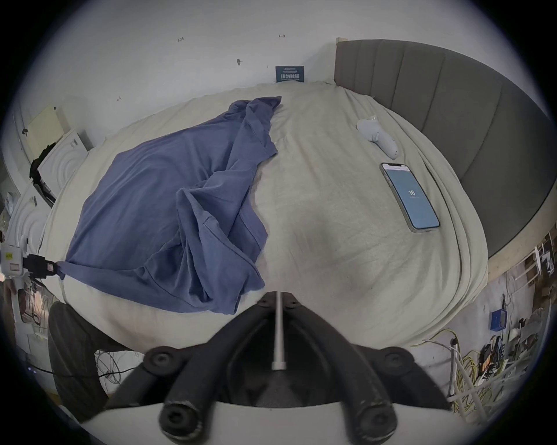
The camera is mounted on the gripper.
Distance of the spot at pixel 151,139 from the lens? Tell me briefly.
About 41 centimetres.
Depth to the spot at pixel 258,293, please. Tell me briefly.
Close to 16 centimetres.
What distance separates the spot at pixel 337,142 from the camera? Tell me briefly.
Close to 29 centimetres.
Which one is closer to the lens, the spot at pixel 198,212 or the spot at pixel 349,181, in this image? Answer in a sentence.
It looks like the spot at pixel 198,212 is nearer.
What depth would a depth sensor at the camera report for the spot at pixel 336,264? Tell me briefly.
17 centimetres from the camera.
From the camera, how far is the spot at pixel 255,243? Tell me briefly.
About 19 centimetres.
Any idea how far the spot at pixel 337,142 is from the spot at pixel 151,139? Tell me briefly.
~58 centimetres
